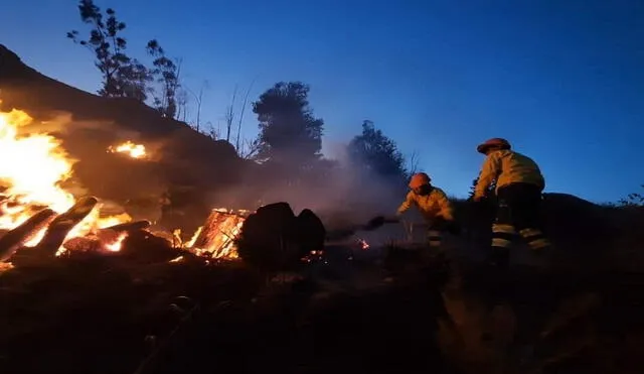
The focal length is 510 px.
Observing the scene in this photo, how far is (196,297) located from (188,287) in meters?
0.26

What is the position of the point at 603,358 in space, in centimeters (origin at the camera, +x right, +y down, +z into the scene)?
(232, 141, 423)

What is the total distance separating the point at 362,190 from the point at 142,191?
27.8ft

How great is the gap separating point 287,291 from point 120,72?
34329mm

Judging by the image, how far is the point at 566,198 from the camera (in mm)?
16594

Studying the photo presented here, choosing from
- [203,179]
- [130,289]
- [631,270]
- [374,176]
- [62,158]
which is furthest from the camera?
[374,176]

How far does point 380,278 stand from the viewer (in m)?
7.18

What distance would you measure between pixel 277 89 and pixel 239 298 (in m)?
27.7

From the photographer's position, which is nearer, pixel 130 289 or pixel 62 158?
pixel 130 289

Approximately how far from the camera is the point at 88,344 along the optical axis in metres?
5.05

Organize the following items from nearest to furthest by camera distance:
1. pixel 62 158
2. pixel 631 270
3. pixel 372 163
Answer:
pixel 631 270, pixel 62 158, pixel 372 163

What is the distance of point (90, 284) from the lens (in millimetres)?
6398

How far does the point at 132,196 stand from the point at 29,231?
5932 mm

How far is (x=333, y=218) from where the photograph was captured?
44.8ft

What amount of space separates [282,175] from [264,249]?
13.3m

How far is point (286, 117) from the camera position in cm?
3228

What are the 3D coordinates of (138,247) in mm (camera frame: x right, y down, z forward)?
(-3169, 1042, 8844)

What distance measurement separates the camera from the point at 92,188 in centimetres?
1453

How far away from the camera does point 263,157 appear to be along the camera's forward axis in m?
31.0

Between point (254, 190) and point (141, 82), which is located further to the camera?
point (141, 82)

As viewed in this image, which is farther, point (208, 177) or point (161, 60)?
point (161, 60)

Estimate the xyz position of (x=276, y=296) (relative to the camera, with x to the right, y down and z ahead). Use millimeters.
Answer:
(-539, 1292, 6035)

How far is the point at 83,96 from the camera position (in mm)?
18516
